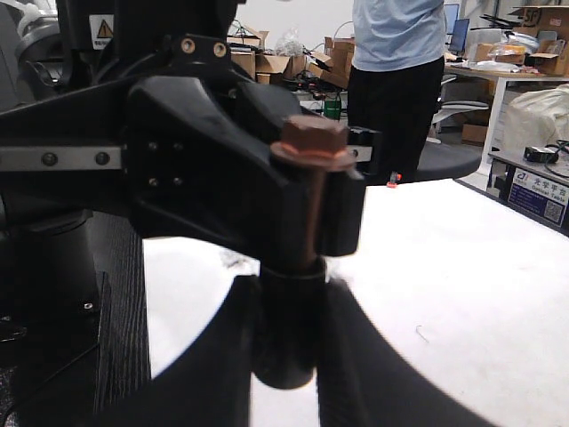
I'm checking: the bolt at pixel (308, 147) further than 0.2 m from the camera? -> No
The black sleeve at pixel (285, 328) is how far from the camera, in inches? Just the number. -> 4.2
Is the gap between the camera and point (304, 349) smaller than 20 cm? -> Yes
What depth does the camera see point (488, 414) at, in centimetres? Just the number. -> 33.6
